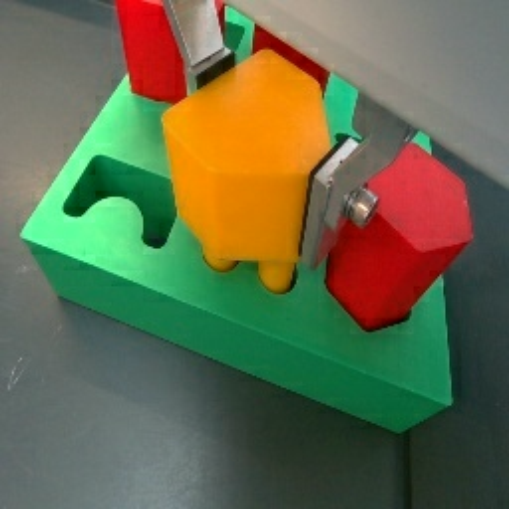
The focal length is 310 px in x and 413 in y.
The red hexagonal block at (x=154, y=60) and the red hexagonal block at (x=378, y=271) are 169 mm apart.
